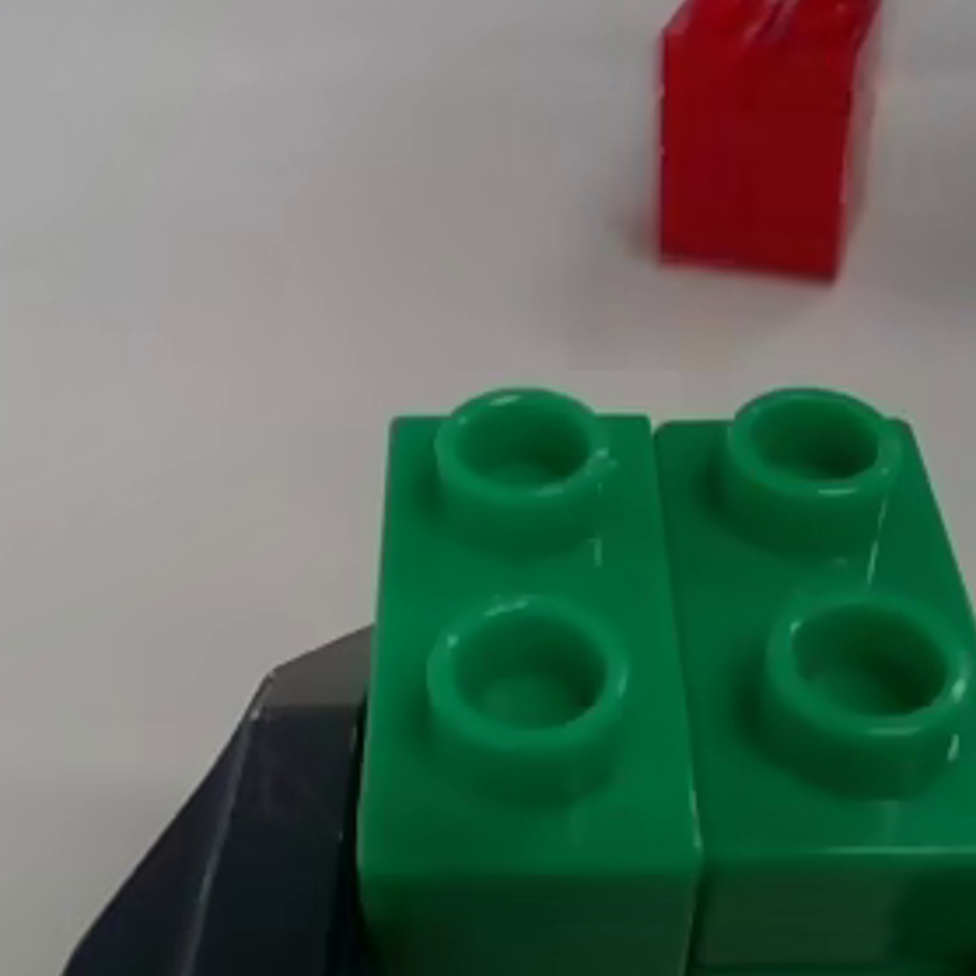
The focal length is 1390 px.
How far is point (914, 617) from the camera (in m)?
0.07
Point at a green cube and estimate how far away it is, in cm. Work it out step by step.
Position in the image: (529, 865)
Edges: (369, 724), (683, 724)
Apparent span = 683 - 369 = 314 px
Physical span ~ 1.5 cm
Distance = focal length * physical span / apparent span = 1390 * 1.5 / 314 = 6.6 cm
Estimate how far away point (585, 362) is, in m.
0.21
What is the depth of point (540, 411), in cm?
7.7
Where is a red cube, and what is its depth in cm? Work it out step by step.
Position in the image: (764, 61)
Edges: (662, 99), (864, 122)
Apparent span = sqrt((864 - 662)**2 + (122 - 99)**2) = 203 px
Physical span ~ 3.1 cm
Distance = focal length * physical span / apparent span = 1390 * 3.1 / 203 = 21.2 cm
